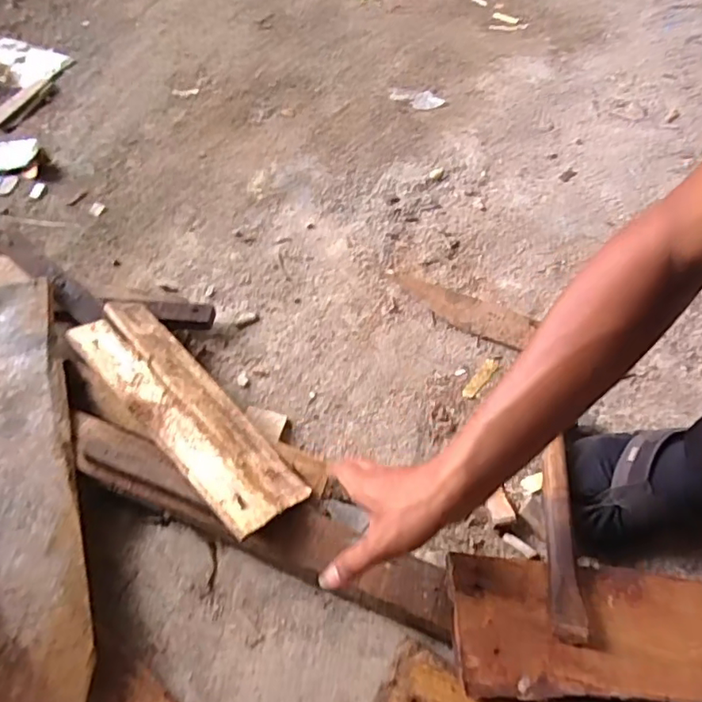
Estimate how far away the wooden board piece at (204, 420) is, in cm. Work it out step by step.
Opposite edges: (102, 306), (285, 510)
Physical span ≈ 28.8 cm
Apparent span = √((285 − 102)² + (510 − 306)²) = 274 px
Focal length ≈ 540 px
Depth = focal length × physical span ÷ apparent span = 540 × 28.8 ÷ 274 = 56.8 cm
